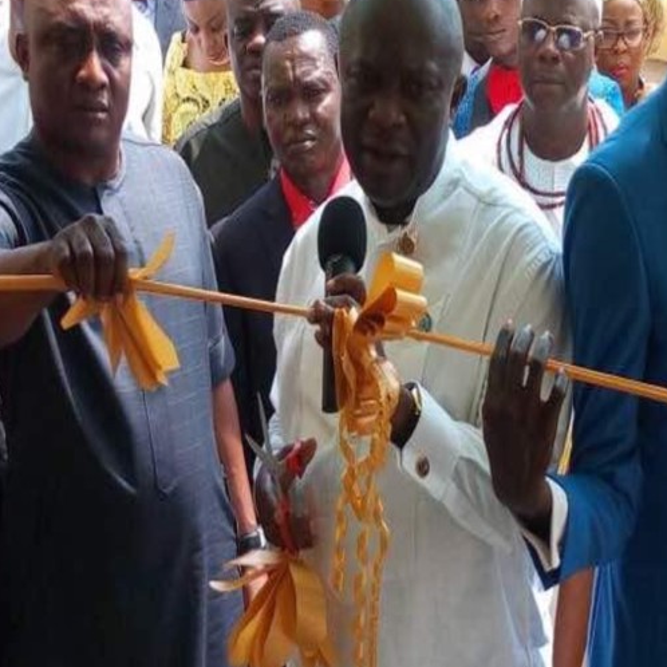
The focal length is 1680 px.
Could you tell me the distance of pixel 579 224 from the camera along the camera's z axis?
2560 millimetres

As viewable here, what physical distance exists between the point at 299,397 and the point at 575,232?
0.60 metres

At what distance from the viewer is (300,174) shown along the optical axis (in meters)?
3.91

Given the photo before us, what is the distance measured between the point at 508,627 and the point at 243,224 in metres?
1.48

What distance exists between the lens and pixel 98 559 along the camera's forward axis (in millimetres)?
2929

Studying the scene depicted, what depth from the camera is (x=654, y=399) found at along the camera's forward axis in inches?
100

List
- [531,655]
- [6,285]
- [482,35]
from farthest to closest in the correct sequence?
[482,35] > [531,655] > [6,285]

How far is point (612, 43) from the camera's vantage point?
542 centimetres

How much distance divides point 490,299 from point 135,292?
57cm

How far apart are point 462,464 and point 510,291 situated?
324mm

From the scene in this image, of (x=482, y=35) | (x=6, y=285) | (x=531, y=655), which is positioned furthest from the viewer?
(x=482, y=35)

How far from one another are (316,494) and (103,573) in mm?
431

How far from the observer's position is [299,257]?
297 centimetres

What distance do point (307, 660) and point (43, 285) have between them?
0.78 meters

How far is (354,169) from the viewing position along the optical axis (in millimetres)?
2736

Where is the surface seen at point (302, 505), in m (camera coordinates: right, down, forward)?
(-0.05, 0.28, 2.74)

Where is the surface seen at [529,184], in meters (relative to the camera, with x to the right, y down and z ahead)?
(0.50, -0.38, 4.34)

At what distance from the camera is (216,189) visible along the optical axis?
15.1 feet

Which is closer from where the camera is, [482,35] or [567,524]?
[567,524]

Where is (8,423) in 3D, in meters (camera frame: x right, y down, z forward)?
(-0.57, 0.16, 2.94)

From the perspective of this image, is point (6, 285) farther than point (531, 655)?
No

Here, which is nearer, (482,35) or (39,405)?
(39,405)

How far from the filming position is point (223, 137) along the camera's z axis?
4.72 metres
